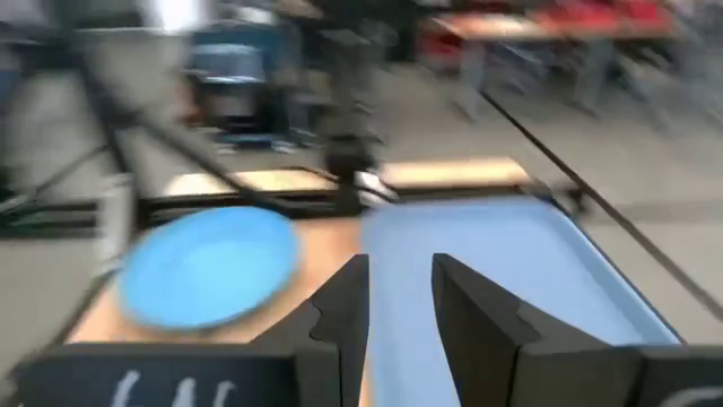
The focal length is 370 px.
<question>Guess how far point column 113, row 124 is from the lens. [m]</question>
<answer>0.578 meters</answer>
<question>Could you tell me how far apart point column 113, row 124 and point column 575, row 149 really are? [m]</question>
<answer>2.952 meters</answer>
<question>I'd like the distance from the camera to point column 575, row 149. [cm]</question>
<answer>273.2 centimeters</answer>
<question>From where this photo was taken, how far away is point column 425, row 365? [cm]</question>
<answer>40.6 centimeters</answer>
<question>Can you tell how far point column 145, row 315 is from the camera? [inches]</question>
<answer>18.3 inches</answer>
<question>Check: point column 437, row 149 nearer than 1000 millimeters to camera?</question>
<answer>nope</answer>
